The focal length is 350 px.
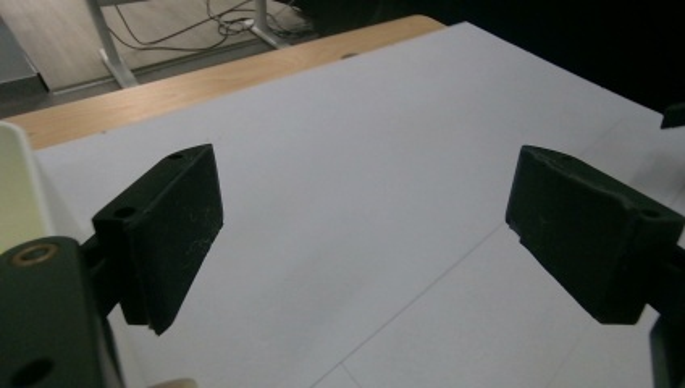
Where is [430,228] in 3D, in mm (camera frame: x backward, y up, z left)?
(-296, -29, -74)

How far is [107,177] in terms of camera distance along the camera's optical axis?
0.942ft

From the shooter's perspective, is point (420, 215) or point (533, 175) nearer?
point (533, 175)

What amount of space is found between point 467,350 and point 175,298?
209 mm

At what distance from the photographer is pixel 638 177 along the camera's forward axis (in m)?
0.382

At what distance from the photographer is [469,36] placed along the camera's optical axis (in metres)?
0.599

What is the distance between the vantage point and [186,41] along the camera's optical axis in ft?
6.266

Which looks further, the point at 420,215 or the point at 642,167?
the point at 642,167

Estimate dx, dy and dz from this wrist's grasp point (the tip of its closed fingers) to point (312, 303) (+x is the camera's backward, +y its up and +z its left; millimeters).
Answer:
(-129, -78, 25)

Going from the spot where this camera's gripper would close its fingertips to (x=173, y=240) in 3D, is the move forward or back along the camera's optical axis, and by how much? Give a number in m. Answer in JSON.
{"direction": "back", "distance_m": 0.032}

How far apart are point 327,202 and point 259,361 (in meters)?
0.136

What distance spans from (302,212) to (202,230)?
20.2 centimetres

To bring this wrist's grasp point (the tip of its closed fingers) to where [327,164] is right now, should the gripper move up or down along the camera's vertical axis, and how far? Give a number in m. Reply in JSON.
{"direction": "up", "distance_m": 0.024}

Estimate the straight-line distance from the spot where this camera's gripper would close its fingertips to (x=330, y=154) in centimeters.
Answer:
23.9

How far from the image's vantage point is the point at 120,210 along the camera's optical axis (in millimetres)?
68

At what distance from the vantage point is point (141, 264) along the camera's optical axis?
0.067 meters

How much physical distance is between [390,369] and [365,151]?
0.676 ft

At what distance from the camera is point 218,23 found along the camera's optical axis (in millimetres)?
2096

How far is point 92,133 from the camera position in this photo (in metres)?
0.357

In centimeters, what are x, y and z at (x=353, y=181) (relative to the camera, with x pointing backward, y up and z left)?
(-32.2, 1.1, -1.0)

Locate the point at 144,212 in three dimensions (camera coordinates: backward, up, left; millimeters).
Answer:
(-67, -4, 38)

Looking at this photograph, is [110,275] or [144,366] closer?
[110,275]

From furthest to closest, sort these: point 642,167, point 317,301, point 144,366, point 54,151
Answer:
point 642,167 > point 54,151 > point 317,301 > point 144,366

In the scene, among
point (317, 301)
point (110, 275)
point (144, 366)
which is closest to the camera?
point (110, 275)

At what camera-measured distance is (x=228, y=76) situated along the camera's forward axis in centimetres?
45.8

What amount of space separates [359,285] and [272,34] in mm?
2036
